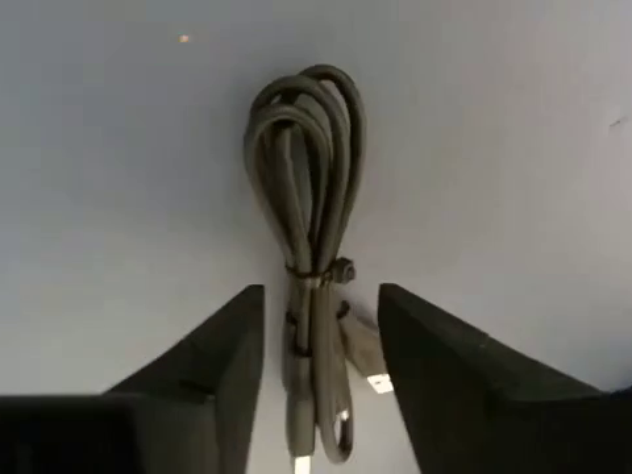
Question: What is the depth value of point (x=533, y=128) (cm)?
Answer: 14.2 centimetres.

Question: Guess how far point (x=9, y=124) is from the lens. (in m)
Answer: 0.106 metres.

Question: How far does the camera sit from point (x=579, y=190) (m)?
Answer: 0.159 metres.

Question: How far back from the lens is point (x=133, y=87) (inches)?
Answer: 4.3 inches.

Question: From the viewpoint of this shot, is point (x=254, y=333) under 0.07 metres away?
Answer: No.

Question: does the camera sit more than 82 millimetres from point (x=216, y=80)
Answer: Yes.

